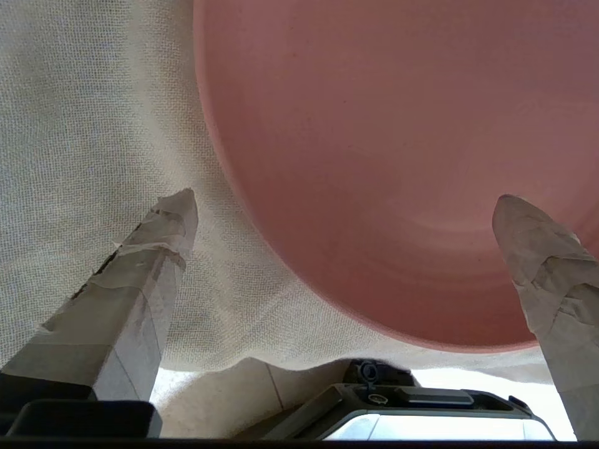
camera range to the spot at pixel [113, 35] = 5.0 inches
the pink plate at pixel [443, 143] vs the spot at pixel [556, 320] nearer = The spot at pixel [556, 320]
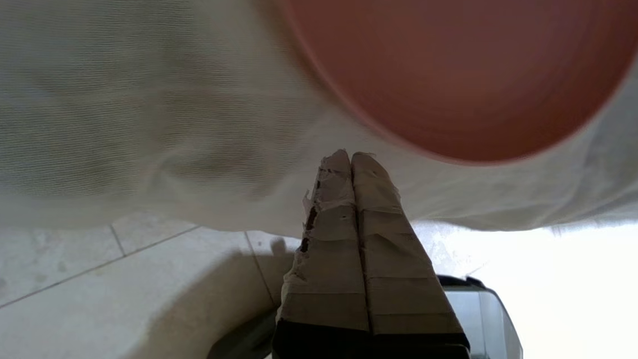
camera range to the spot at pixel [511, 31] = 7.3 inches
the spot at pixel [561, 88] vs the hanging cloth at pixel [128, 92] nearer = The hanging cloth at pixel [128, 92]
